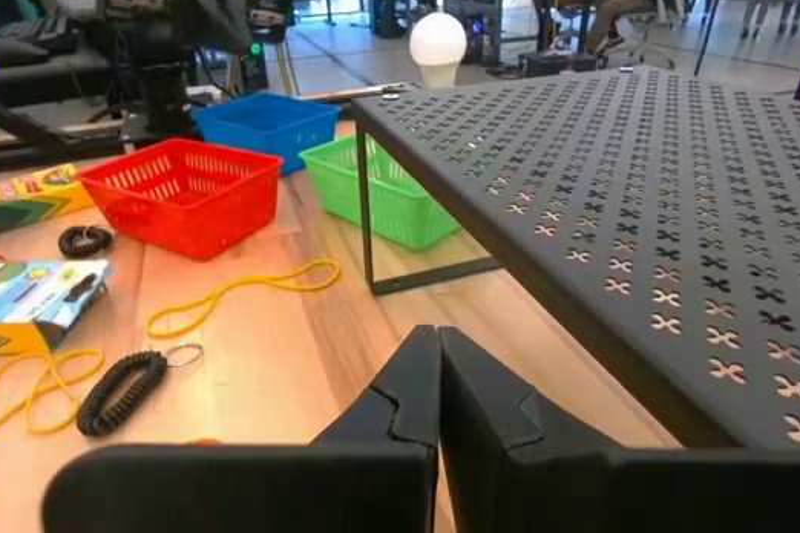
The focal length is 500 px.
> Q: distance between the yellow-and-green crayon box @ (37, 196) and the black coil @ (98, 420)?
Estimated: 32.3 centimetres.
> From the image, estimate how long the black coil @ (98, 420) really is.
It's 5.7 centimetres long.
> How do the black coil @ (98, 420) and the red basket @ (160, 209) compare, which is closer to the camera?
It looks like the black coil is nearer.
